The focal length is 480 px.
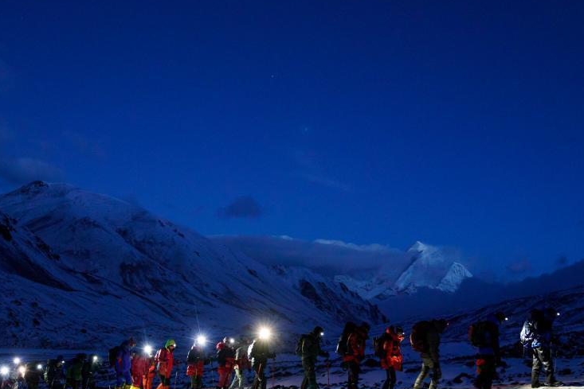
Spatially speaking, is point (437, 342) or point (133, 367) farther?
point (133, 367)

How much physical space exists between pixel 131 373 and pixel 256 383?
667 centimetres

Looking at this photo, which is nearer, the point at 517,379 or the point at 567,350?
the point at 517,379

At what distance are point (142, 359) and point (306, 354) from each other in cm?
872

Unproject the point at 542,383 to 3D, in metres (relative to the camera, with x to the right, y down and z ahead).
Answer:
(7.75, 5.87, 14.67)

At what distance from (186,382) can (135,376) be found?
12.2m

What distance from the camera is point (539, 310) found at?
46.7 ft

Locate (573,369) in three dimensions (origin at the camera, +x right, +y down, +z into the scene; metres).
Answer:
(11.19, 7.00, 18.87)

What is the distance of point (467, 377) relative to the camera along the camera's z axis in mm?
18478

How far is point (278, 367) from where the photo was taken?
37437mm

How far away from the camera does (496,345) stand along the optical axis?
1377 cm

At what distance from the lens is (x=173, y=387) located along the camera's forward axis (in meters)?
28.9

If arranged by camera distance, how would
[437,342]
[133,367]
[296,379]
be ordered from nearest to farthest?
[437,342], [133,367], [296,379]

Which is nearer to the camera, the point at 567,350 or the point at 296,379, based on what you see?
the point at 296,379

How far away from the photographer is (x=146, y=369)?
20777 millimetres

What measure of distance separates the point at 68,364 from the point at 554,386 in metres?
19.0

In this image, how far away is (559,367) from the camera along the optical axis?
20.1 meters

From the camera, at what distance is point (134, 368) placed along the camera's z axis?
20165 mm

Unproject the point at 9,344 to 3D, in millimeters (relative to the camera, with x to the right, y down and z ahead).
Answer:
(-44790, 23953, 74852)

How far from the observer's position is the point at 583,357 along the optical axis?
23982 mm

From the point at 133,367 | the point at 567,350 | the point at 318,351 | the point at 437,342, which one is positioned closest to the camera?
the point at 437,342

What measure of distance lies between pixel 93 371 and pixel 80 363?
993 millimetres

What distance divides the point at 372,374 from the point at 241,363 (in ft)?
29.1
